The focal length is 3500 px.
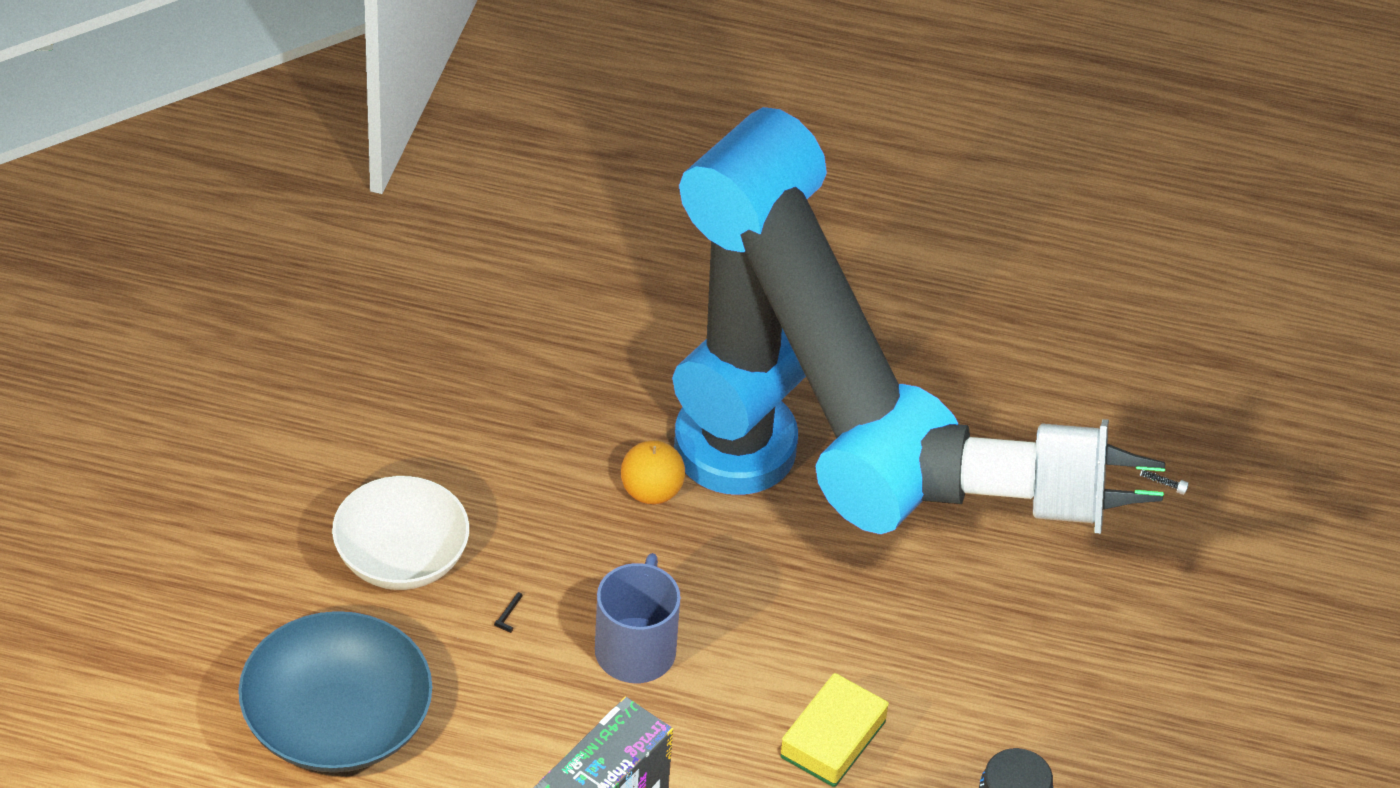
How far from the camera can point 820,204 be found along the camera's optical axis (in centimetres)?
392.4

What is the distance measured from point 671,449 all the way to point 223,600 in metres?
0.48

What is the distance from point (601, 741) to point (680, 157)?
3.402ft

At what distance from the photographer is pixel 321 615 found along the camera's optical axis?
11.340 ft

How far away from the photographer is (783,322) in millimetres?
3333

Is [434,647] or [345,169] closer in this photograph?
[434,647]

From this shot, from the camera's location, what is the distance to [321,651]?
3.47 metres

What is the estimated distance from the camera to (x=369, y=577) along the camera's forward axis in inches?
137.41

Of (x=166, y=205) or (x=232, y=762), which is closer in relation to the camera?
(x=232, y=762)

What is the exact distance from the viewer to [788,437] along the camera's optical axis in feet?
11.98

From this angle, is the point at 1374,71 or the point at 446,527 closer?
the point at 446,527

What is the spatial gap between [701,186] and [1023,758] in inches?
24.52

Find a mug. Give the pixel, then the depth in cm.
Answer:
(637, 622), 352.3 cm

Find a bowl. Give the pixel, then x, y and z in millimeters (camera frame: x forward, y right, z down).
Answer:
(400, 532), at (3583, -306, 142)

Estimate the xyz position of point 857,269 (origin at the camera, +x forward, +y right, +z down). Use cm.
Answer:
(386.2, 17.4, -13.7)

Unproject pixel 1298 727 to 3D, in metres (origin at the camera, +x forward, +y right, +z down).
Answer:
(3.484, 0.595, 0.332)

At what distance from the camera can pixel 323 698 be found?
135.55 inches

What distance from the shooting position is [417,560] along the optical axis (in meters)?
3.56

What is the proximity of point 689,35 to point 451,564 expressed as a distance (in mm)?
865
